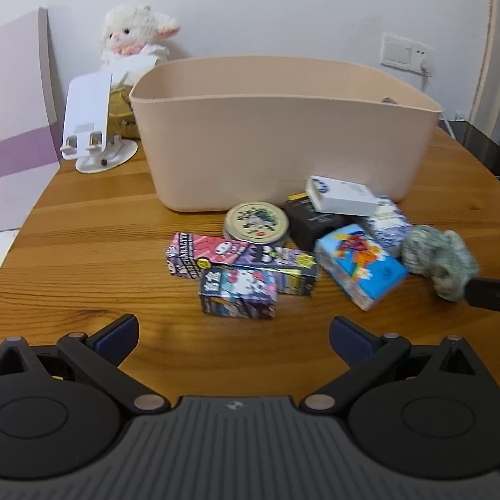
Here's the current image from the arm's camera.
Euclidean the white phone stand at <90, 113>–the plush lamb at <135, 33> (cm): 24.6
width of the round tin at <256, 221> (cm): 5.3
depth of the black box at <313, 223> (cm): 22.2
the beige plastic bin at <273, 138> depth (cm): 20.8
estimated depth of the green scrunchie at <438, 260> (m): 0.181
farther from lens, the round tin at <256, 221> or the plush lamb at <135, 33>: plush lamb
